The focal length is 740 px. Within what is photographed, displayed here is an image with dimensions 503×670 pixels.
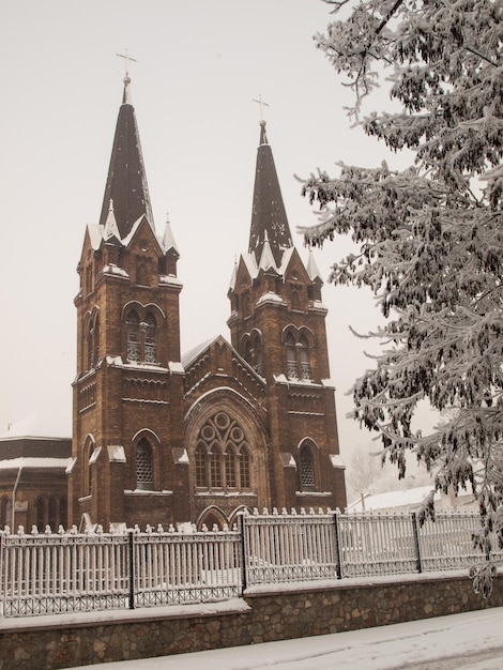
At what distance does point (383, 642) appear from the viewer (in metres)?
12.2

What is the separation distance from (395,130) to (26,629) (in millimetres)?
8818

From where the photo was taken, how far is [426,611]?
15.2 metres

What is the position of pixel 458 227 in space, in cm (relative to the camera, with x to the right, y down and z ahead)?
(194, -101, 698)

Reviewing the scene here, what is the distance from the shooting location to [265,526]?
1441 centimetres

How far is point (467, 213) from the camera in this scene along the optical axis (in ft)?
23.5

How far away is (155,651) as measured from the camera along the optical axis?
11961 millimetres

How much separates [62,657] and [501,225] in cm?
892

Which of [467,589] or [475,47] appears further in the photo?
[467,589]

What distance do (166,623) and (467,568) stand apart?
753 cm

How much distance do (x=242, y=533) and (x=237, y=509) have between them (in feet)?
61.5

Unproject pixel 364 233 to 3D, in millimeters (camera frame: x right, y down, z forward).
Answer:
(1217, -1090, 8023)

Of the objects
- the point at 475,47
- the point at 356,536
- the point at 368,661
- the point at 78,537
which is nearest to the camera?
the point at 475,47

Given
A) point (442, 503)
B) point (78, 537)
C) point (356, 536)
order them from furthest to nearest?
1. point (442, 503)
2. point (356, 536)
3. point (78, 537)

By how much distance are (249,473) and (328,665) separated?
23312 mm

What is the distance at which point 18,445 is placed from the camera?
120 ft

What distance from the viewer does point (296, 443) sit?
3478 cm

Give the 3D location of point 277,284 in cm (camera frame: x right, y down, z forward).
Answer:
(131, -255, 3728)

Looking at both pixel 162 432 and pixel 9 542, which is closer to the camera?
pixel 9 542

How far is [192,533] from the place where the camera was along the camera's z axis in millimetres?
13758

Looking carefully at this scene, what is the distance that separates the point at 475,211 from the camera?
7094mm

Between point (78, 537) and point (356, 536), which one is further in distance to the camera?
point (356, 536)

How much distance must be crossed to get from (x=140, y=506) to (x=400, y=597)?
1646 centimetres
